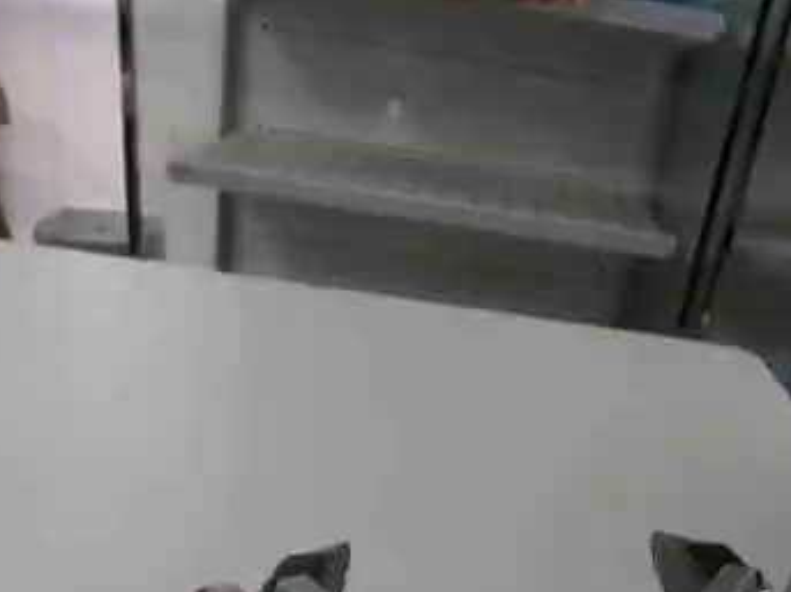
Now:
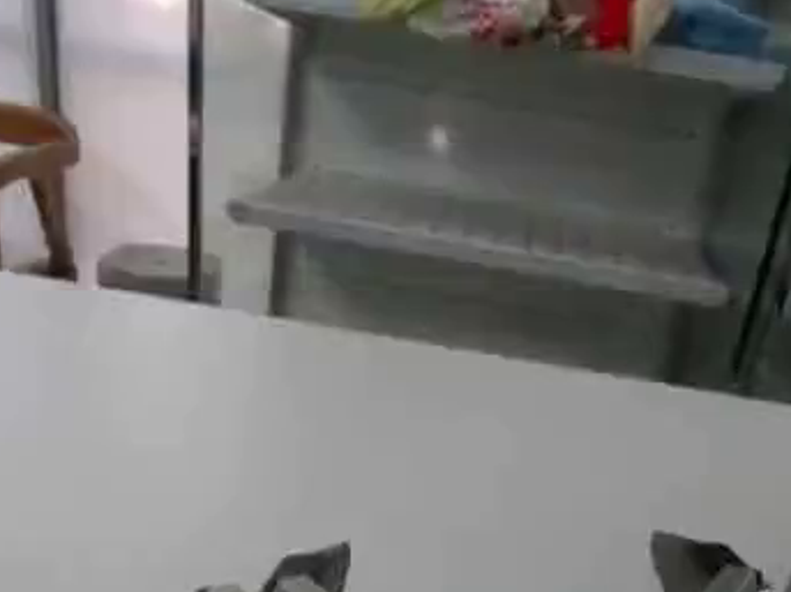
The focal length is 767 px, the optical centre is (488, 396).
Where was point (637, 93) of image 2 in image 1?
[583, 45]
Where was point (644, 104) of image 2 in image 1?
[590, 56]
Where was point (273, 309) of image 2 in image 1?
[220, 273]
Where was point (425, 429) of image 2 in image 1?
[369, 375]
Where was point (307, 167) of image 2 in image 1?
[250, 125]
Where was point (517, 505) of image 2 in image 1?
[461, 444]
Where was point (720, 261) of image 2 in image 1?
[668, 214]
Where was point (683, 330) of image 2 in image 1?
[633, 280]
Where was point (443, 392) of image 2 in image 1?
[388, 340]
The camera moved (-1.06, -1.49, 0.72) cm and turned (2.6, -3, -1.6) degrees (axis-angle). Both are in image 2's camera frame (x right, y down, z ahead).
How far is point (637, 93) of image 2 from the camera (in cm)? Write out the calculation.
Same point in image 1: (583, 45)
Lens distortion: small
With the camera's turn undone = (583, 45) rotated by (-2.6, 3, 1.6) degrees = (631, 87)
Parallax in x = 631 - 637 = -6 px, too small to triangulate
Estimated depth ≈ 154.9 cm
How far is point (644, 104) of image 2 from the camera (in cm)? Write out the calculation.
Same point in image 1: (590, 56)
Lens distortion: small
With the camera's turn undone = (590, 56) rotated by (-2.6, 3, 1.6) degrees = (638, 98)
Parallax in x = 638 - 644 = -6 px, too small to triangulate
Estimated depth ≈ 155.7 cm
